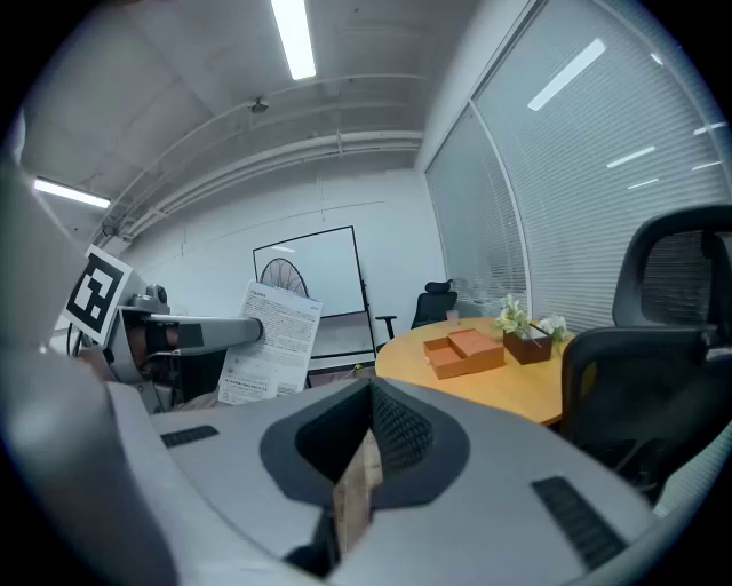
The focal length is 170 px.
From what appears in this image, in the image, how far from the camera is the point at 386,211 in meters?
2.066

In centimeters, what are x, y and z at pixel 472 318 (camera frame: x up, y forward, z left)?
(-18.6, 111.1, -74.1)

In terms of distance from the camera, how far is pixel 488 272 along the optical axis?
1.218 meters

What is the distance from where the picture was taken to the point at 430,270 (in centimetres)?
204.7

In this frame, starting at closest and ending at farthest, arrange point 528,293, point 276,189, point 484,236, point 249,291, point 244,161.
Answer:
point 249,291 < point 528,293 < point 484,236 < point 244,161 < point 276,189

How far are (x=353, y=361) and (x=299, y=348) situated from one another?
2091mm

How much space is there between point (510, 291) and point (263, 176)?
3.249 m

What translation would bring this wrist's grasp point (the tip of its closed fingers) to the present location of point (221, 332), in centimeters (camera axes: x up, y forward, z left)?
(1.8, 1.5, 12.1)

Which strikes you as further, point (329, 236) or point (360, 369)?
point (360, 369)

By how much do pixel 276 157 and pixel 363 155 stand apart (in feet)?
3.836

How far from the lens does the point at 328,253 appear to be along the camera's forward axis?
1723 millimetres

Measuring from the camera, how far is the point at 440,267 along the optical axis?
6.676 feet

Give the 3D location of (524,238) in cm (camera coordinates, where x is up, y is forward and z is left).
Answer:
(32.3, 79.9, -93.1)

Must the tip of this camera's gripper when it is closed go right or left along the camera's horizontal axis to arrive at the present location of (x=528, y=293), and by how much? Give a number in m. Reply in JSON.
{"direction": "right", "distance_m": 0.987}

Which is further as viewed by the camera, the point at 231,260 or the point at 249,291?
the point at 231,260

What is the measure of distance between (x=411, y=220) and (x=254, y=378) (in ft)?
7.375

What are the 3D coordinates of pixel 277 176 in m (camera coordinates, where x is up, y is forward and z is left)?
(1.677, 2.051, 1.322)

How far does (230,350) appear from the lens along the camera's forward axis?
0.147 metres

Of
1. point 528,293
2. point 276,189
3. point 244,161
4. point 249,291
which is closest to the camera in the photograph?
point 249,291

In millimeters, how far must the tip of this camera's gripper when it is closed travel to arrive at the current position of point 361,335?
1987

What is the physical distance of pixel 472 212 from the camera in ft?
4.090

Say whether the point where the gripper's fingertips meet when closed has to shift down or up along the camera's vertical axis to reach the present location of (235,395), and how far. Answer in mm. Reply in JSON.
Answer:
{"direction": "down", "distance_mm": 54}

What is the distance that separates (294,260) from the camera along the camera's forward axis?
1757 millimetres

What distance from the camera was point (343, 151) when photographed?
168.9 centimetres

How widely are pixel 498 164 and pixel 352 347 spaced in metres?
2.218

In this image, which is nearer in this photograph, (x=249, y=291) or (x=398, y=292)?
(x=249, y=291)

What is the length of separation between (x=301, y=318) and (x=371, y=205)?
221.0 cm
